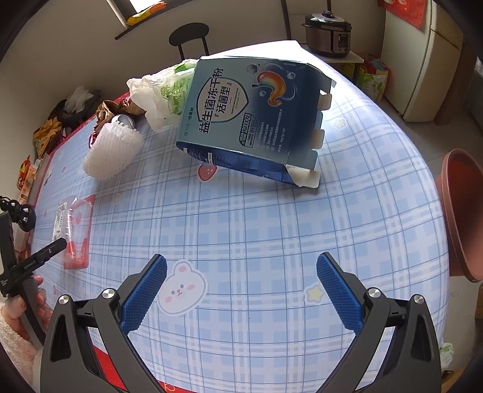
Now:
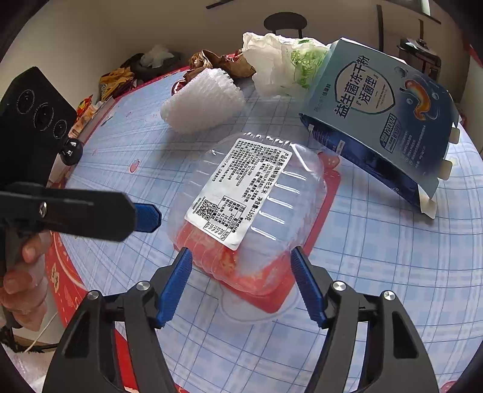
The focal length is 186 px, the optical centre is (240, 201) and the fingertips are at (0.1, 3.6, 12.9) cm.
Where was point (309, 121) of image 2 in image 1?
[183, 145]
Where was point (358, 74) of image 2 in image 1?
[214, 88]
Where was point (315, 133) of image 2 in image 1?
[189, 153]
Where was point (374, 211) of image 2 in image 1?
[251, 201]
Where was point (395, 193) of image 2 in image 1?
[267, 179]
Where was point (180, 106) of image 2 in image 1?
[95, 161]
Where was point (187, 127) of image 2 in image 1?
[106, 175]
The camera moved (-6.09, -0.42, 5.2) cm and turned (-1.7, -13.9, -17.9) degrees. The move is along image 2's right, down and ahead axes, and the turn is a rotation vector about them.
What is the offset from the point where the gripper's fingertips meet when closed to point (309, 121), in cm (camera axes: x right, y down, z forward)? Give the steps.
Match in image 1: (183, 145)
Lens distortion: too large to triangulate
Depth by eye: about 16.1 cm
Right of the camera: about 6.7 cm
Down from the camera: about -7.8 cm
From the fingertips = (right, down, depth) - fingertips = (6.7, -7.8, 16.1) - (0.1, 3.6, 12.9) = (6.6, -11.4, 3.2) cm
Between the fingers? no
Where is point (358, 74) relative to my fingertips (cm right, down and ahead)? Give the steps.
Match in image 1: (214, 88)
Lens distortion: too large to triangulate
Depth by eye: about 12.1 cm
Right of the camera: about 11.5 cm
Down from the camera: about -12.4 cm
From the fingertips = (right, down, depth) - fingertips = (11.5, -12.4, 12.1) - (0.1, 3.6, 12.9) = (11.4, -16.0, -0.8) cm
Between the fingers? no
